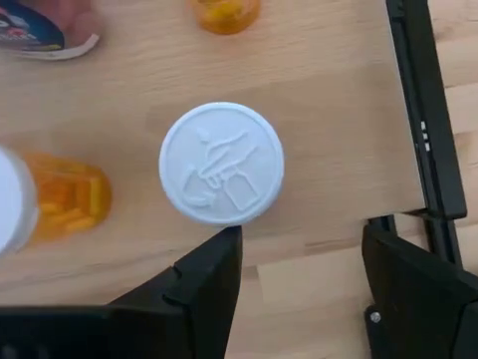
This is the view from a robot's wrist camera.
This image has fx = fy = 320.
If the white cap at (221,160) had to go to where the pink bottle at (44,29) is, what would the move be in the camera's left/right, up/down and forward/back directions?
8.7 cm left; 6.2 cm up; 4.5 cm forward
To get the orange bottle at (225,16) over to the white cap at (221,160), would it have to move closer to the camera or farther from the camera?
closer
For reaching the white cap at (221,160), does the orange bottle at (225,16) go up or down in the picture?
down
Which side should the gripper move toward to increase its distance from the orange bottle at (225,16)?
right
